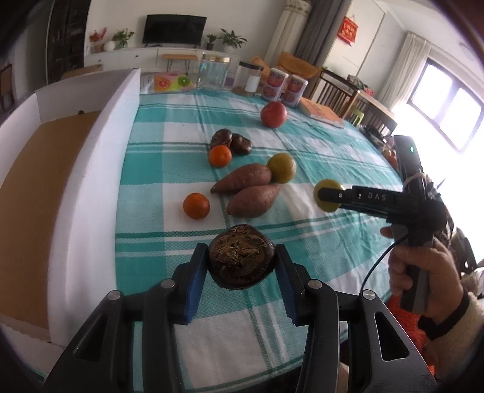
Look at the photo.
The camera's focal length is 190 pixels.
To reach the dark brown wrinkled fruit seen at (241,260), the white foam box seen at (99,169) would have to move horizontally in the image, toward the right.
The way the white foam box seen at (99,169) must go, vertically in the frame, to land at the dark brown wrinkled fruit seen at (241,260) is down.
